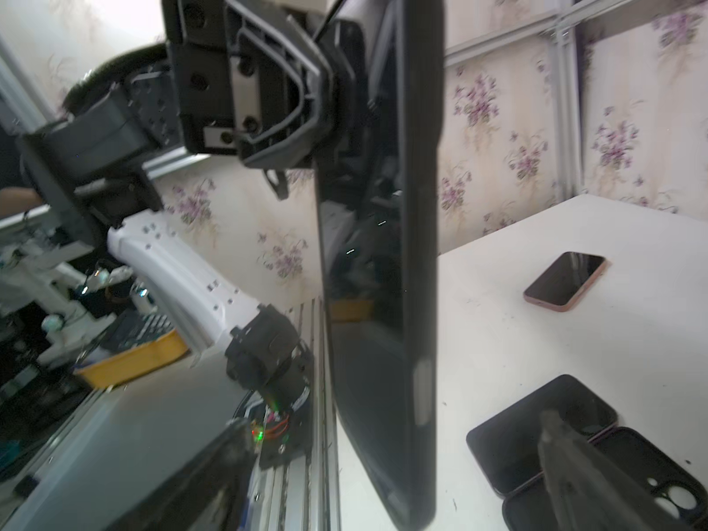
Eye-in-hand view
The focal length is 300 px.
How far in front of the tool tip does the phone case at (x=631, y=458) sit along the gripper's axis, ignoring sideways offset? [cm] ~10.8 cm
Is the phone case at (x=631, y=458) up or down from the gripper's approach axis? Down
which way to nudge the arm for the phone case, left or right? Right
